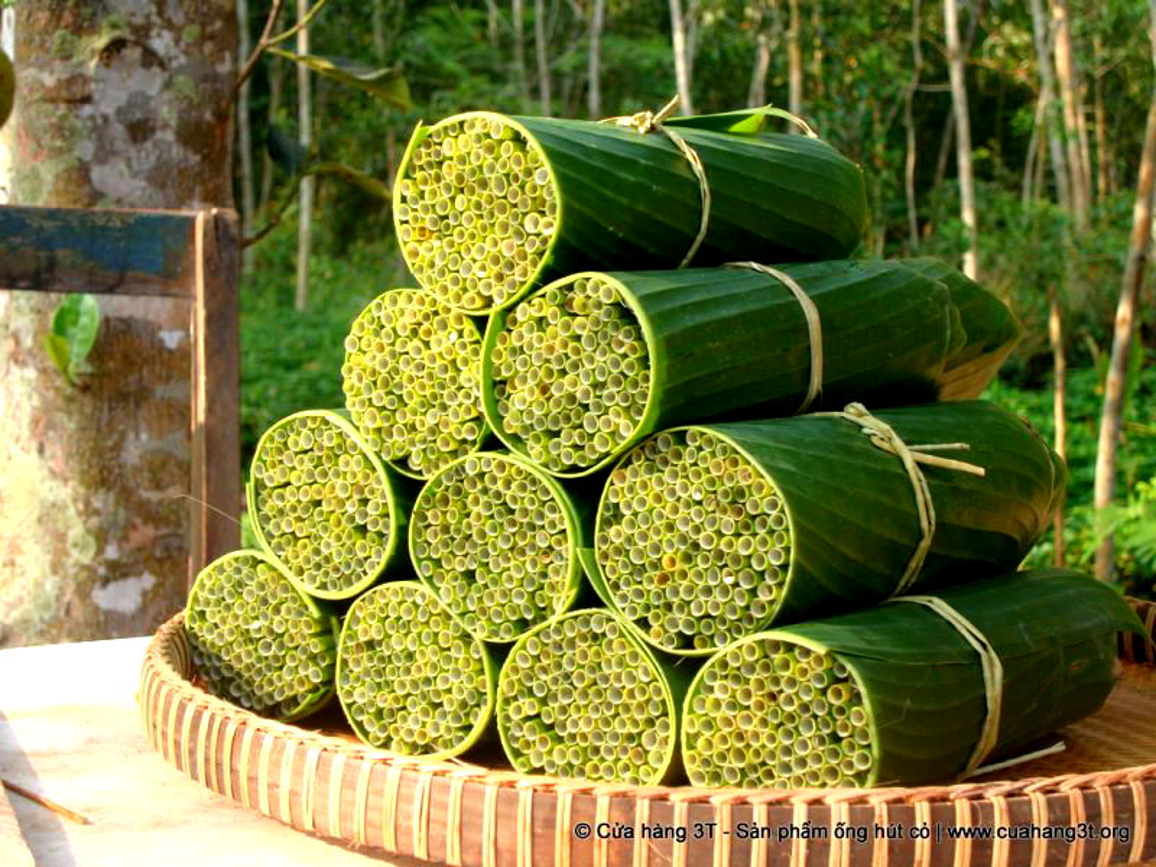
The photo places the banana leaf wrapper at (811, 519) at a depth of 684 mm.
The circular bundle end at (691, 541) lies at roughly 695 mm from the camera.
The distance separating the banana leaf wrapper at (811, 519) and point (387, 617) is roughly 163 mm.
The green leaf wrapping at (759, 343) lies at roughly 729 mm from the camera.
